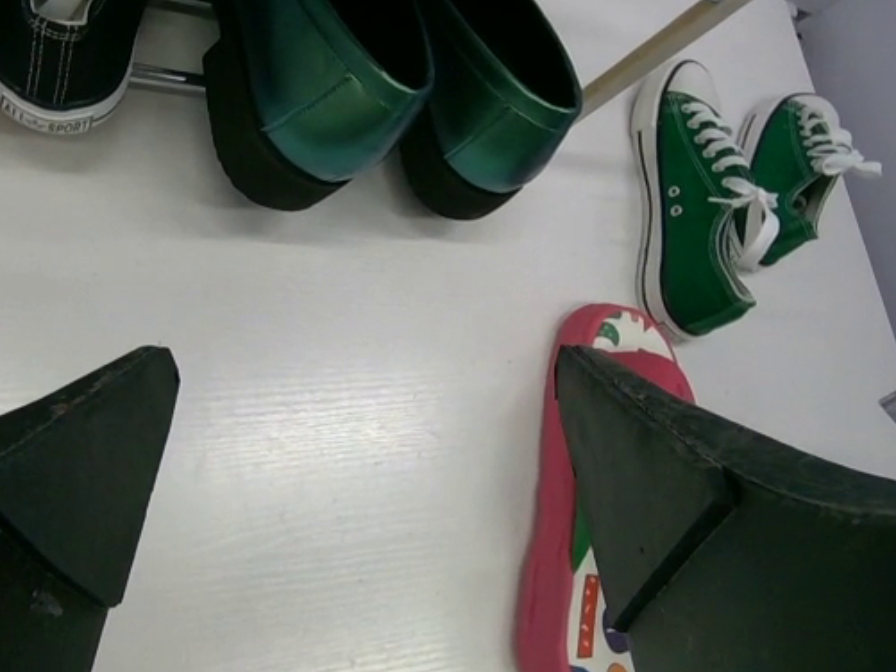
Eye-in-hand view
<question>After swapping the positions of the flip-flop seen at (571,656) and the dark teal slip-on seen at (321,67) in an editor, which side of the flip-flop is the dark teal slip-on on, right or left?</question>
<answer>right</answer>
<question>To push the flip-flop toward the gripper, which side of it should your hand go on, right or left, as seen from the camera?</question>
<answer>right</answer>
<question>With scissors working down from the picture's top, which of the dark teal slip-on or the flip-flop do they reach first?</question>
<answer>the dark teal slip-on</answer>
